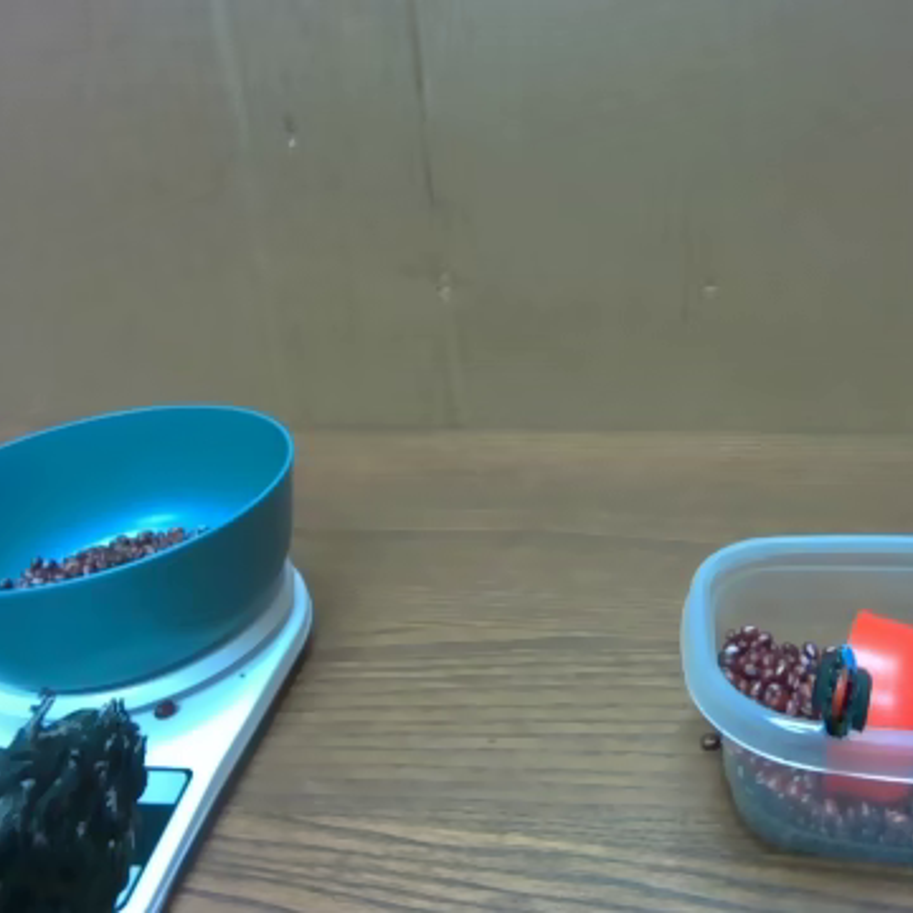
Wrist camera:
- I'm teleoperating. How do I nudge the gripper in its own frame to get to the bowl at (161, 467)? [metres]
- 0.208 meters to the left, then 0.116 meters down, then 0.317 meters forward.
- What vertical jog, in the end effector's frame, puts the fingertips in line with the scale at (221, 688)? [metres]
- 0.167 meters down.
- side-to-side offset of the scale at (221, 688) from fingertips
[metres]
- 0.142 meters to the left.
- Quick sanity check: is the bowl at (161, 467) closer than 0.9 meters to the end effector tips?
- Yes.
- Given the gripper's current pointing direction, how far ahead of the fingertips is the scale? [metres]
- 0.205 meters.
